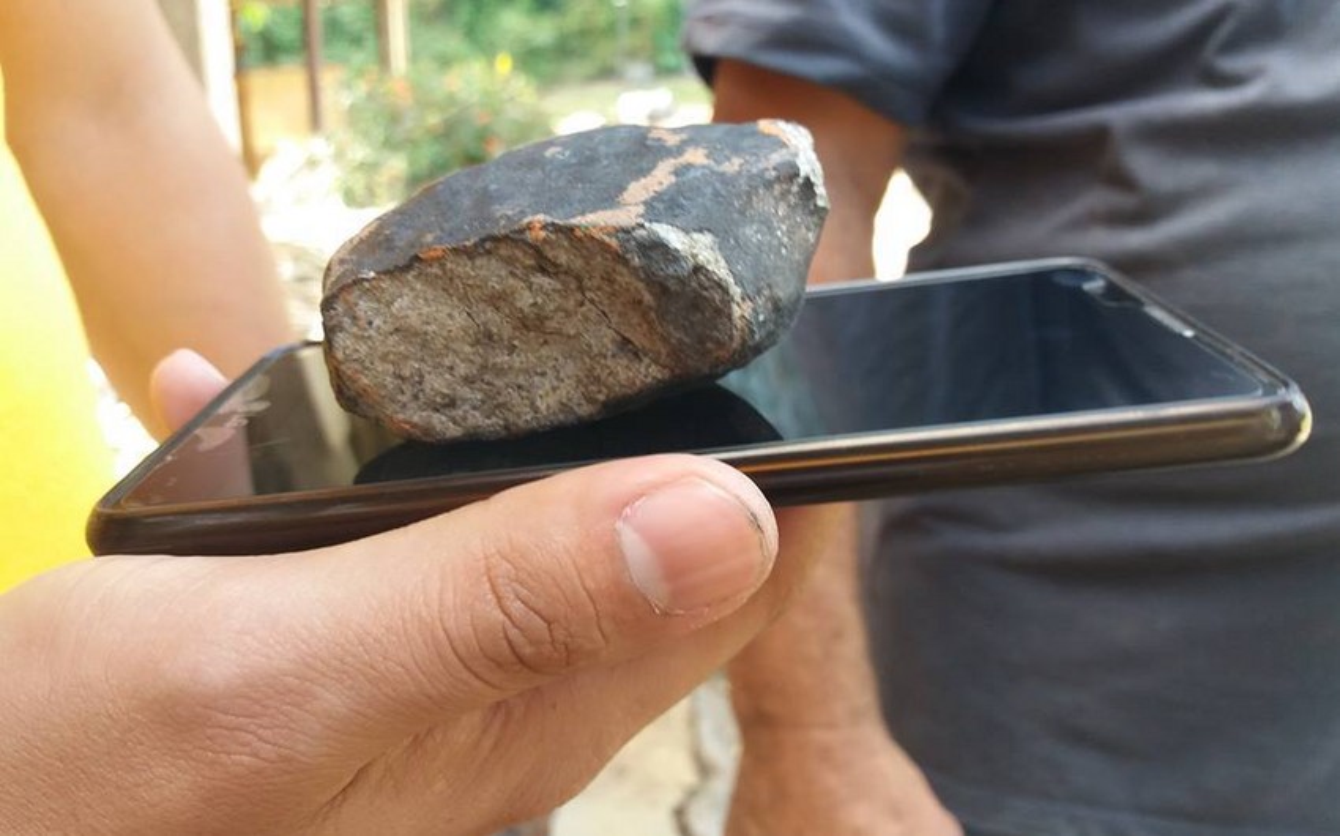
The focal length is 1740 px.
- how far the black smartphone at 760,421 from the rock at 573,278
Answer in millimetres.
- 29 millimetres
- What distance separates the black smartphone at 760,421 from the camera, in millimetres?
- 210 millimetres
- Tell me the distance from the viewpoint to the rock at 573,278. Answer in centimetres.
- 20.2 centimetres
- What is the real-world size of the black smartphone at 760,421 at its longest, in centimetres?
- 14.4 centimetres
